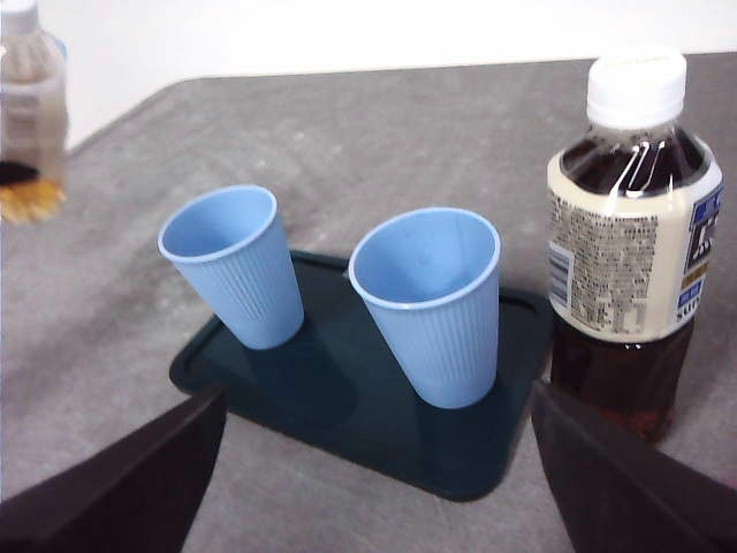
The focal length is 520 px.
Query: Which way do you tap the dark bottle at pixel (636,189), left or right in this view, to open the gap between it and the blue cup at pixel (423,271)?
Result: Right.
Query: To swap the blue cup at pixel (423,271) and the label at pixel (628,256), which way should someone at the camera slide the blue cup at pixel (423,271), right or left?
Result: Right.
Query: Rebuilding this photo as paper cutout layers, should the dark bottle at pixel (636,189) be placed in front of the blue cup at pixel (423,271)?
Result: Yes.
Query: If the dark bottle at pixel (636,189) and the blue cup at pixel (423,271) were towed in a line straight toward the camera, would the dark bottle at pixel (636,189) be in front?
Result: Yes.
